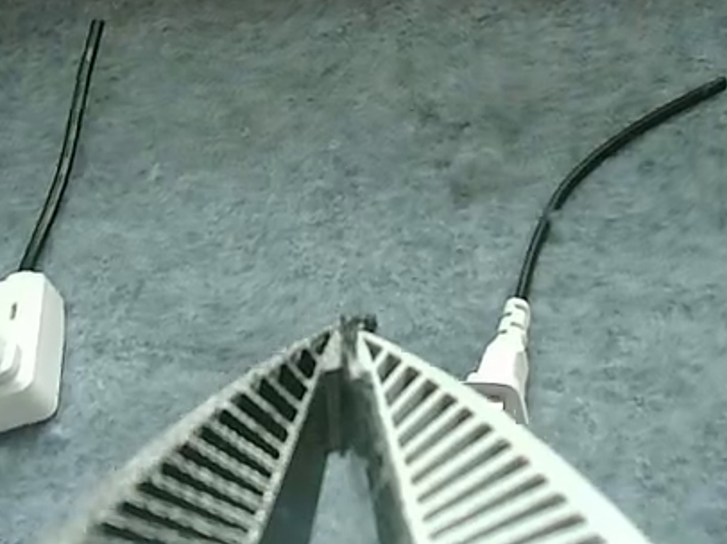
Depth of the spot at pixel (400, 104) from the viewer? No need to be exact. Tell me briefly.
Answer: That's 32 cm.
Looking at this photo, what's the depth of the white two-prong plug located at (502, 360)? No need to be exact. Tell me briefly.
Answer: The white two-prong plug located at (502, 360) sits about 22 cm away.
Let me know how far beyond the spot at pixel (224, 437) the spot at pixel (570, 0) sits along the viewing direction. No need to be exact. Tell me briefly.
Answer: It's 24 cm deeper.
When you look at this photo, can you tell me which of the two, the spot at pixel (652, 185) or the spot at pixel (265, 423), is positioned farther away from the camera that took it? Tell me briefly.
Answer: Looks like the spot at pixel (652, 185).
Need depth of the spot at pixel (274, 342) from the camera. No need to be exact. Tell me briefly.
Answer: Maybe 26 cm.
